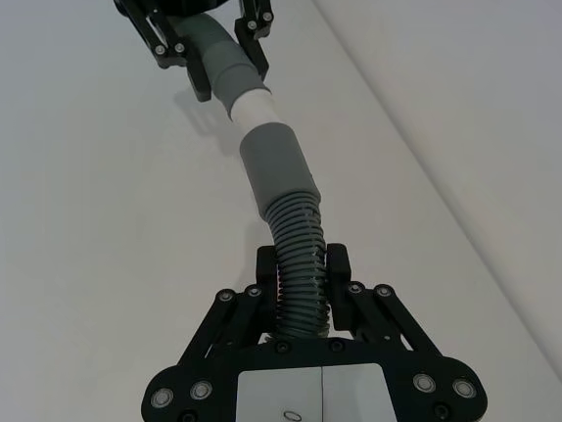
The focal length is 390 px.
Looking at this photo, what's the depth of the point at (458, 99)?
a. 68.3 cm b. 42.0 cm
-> b
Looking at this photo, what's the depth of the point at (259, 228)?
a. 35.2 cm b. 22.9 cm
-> a
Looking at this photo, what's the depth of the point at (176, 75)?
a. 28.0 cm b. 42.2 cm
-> b
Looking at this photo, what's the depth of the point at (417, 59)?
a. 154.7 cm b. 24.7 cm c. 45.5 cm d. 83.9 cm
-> c
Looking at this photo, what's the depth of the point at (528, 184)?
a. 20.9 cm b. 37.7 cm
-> b
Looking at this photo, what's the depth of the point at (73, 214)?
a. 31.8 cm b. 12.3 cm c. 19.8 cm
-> a
